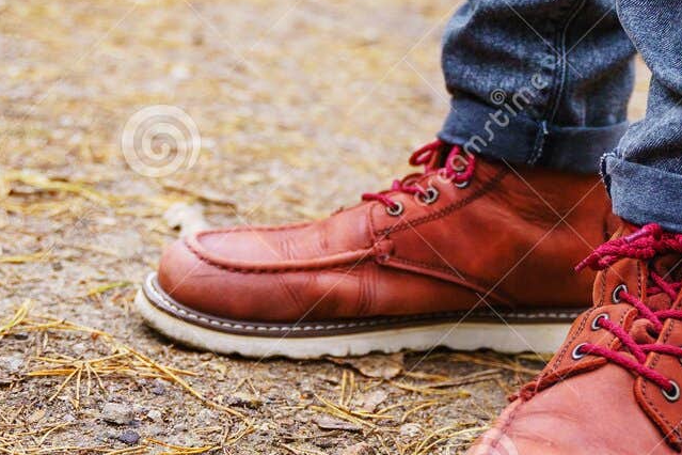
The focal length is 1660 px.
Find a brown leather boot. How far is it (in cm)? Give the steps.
Position in the image: (395, 268)
Edges: (142, 308), (615, 224)
Size in pixels = sqrt((615 - 142)^2 + (308 - 224)^2) = 480 px
Actual size ≈ 30.0 cm
Depth = focal length * actual size / size in pixels = 1660 * 30.0 / 480 = 103.8 cm
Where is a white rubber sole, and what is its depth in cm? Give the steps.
Position in the image: (350, 340)
Edges: (140, 315), (562, 340)
Size in pixels = sqrt((562 - 140)^2 + (340 - 315)^2) = 423 px
Actual size ≈ 26.6 cm
Depth = focal length * actual size / size in pixels = 1660 * 26.6 / 423 = 104.4 cm
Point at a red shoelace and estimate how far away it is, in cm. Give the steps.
Position in the image: (646, 310)
Edges: (625, 369), (671, 234)
Size in pixels = sqrt((671 - 625)^2 + (369 - 234)^2) = 143 px
Actual size ≈ 7.2 cm
Depth = focal length * actual size / size in pixels = 1660 * 7.2 / 143 = 83.6 cm
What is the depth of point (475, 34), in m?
1.050
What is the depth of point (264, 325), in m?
1.021
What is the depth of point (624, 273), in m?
0.860
